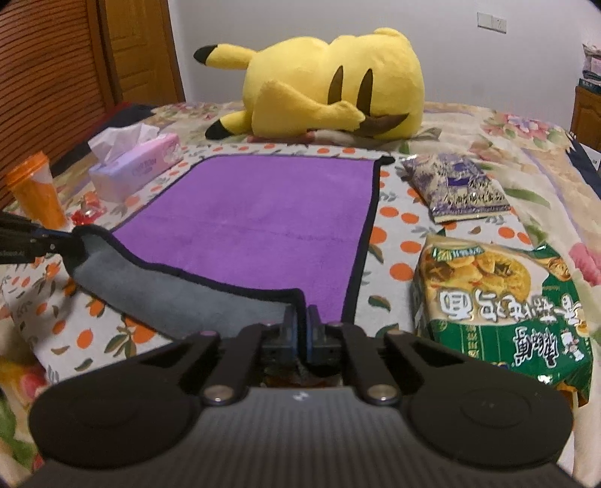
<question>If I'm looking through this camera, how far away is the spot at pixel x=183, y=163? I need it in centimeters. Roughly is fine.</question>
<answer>Estimated at 46 cm.</answer>
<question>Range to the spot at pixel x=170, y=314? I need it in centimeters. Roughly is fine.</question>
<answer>Close to 18 cm.</answer>
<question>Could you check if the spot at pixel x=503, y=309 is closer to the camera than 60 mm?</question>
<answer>No</answer>
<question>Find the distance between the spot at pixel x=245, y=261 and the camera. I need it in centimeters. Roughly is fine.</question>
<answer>24 cm from the camera.</answer>
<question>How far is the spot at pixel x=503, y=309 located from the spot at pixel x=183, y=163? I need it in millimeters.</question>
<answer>Somewhere around 504 mm.</answer>
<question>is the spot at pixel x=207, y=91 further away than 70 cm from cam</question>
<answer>Yes</answer>
